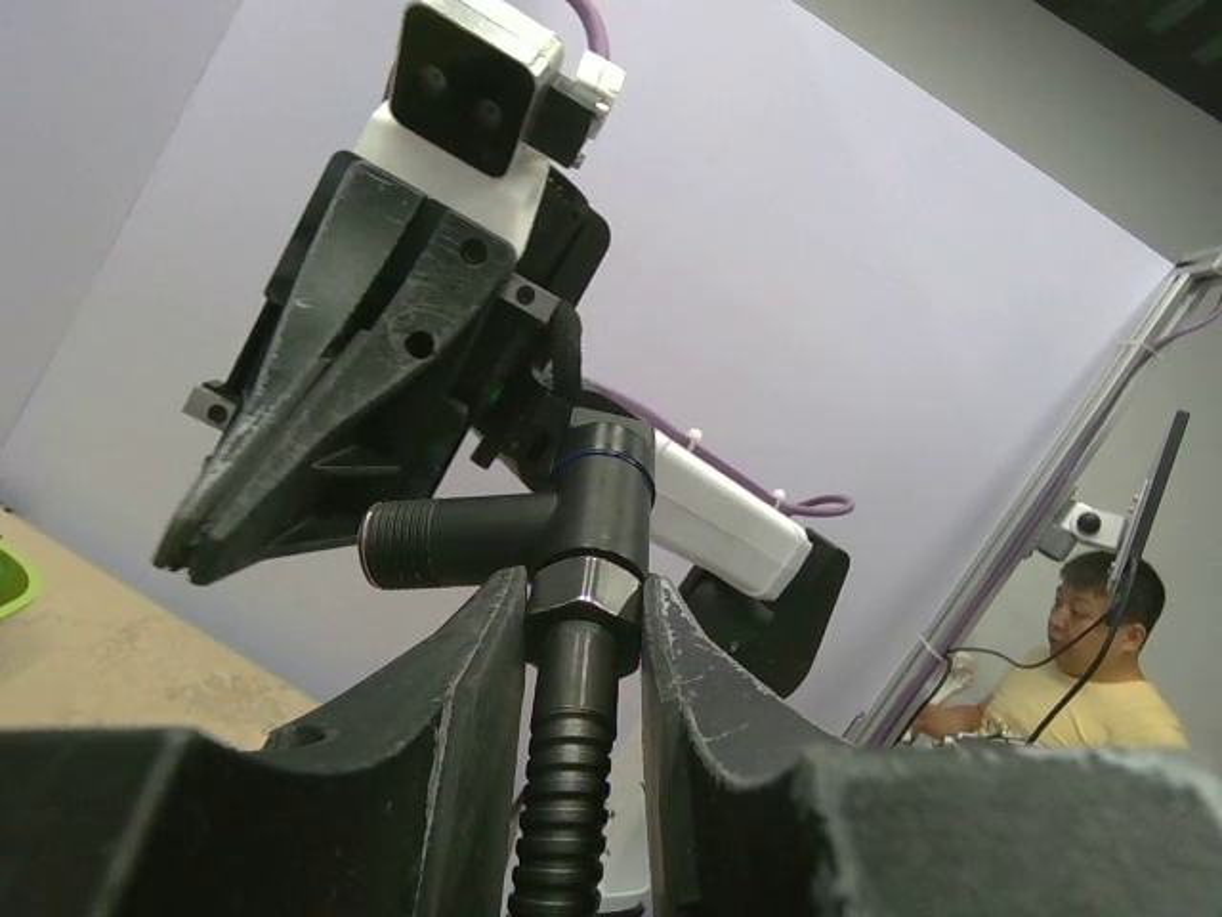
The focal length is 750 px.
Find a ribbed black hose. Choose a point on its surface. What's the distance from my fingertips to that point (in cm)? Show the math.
Where the fingertips would meet: pixel (581, 587), depth ≈ 14.8 cm
Ribbed black hose: pixel (562, 845), depth ≈ 10.8 cm
Ahead = object depth - fingertip depth = 10.8 - 14.8 = -4.0 cm
Right of the fingertips ≈ -0.1 cm
Down from the fingertips ≈ 3.1 cm
Straight-line distance = sqrt(ahead^2 + right^2 + down^2) = sqrt((-4.0)^2 + (-0.1)^2 + 3.1^2) = 5.1 cm
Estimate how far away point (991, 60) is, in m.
2.291
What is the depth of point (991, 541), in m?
0.825
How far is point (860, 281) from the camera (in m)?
0.804
